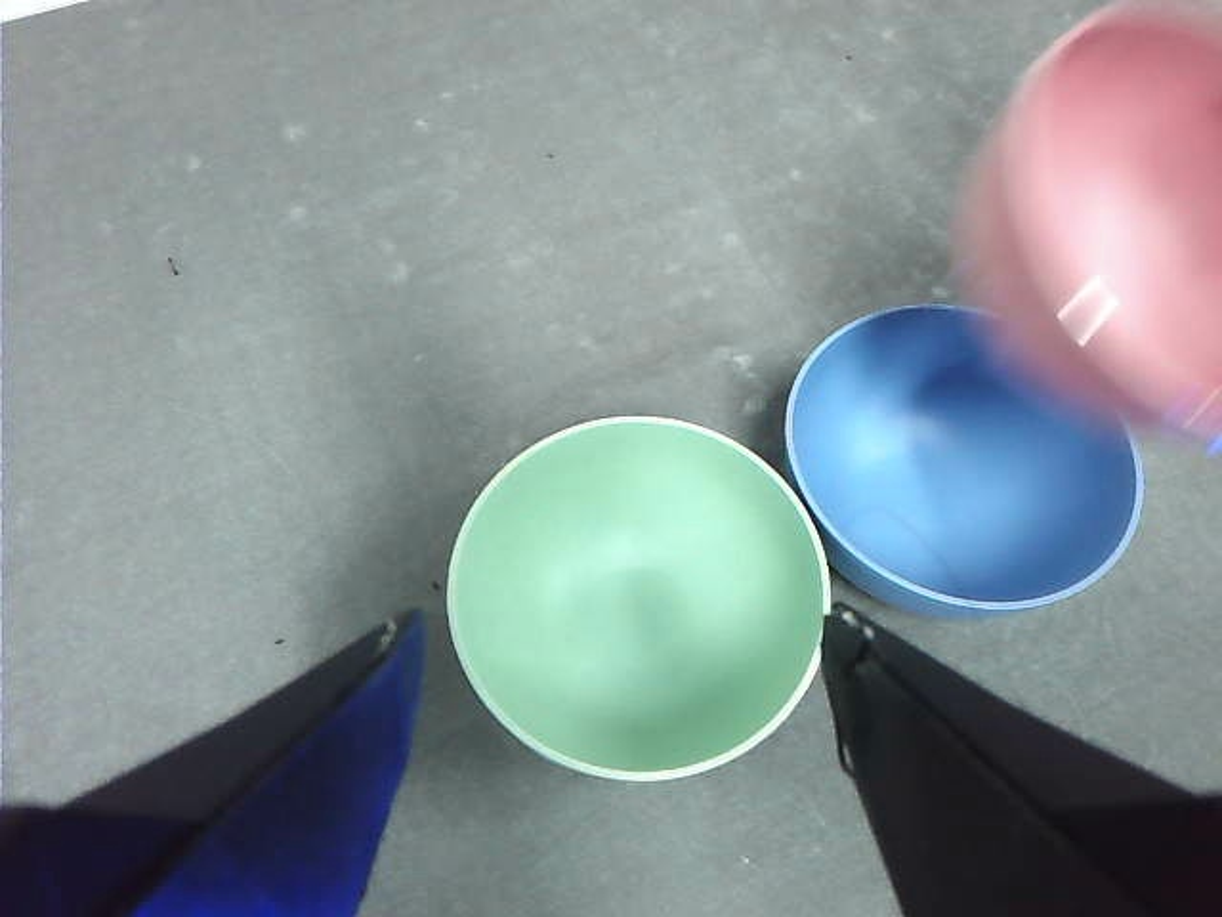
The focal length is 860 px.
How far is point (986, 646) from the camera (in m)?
0.399
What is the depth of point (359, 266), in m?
0.512
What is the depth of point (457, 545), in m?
0.341
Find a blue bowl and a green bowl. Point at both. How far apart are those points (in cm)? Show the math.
Blue bowl: pixel (961, 495), depth ≈ 42.5 cm
Green bowl: pixel (638, 568), depth ≈ 41.0 cm
Gap in the image plane ≈ 16.2 cm
Depth gap = 42.5 - 41.0 = 1.5 cm
Straight-line distance = √(gap in the image plane² + depth gap²) = √(16.2² + 1.5²) = 16.3 cm
